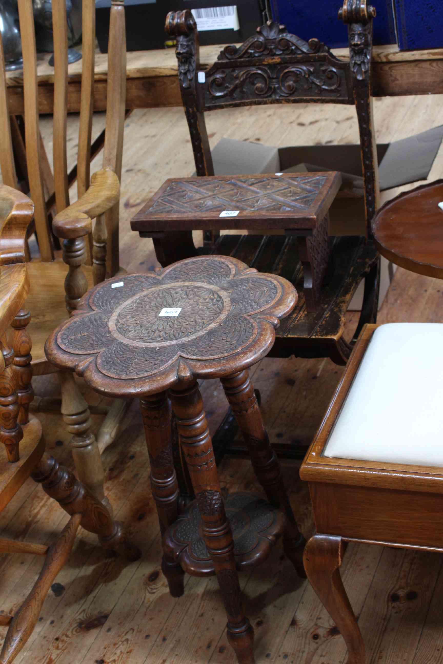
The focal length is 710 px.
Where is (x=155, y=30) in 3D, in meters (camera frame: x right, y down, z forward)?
(-0.21, -0.94, 2.21)

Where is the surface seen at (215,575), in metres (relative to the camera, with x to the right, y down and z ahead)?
(-0.01, 0.53, 1.56)

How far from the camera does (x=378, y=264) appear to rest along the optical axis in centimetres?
190

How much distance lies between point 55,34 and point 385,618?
1599 mm

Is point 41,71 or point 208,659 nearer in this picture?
point 208,659

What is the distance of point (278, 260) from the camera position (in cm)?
187

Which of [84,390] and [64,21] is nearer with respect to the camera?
[64,21]

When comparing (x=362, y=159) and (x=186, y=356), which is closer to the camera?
(x=186, y=356)

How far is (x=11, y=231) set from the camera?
3.93ft

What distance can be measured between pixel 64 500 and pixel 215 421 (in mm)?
661

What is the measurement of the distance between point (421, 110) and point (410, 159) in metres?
2.11

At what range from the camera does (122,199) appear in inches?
140

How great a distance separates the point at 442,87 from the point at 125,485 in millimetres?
1353

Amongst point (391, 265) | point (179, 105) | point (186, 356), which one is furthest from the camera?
point (391, 265)

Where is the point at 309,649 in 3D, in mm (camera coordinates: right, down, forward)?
(177, 639, 1434)

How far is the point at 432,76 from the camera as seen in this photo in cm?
186

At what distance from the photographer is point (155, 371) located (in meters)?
1.10

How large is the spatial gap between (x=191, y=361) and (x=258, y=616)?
712mm

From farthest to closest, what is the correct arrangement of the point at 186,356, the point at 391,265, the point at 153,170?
the point at 153,170
the point at 391,265
the point at 186,356

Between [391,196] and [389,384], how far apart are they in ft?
4.70

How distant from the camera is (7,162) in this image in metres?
1.98

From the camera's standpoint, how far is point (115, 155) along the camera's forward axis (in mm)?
1857

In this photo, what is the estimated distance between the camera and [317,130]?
13.4 ft
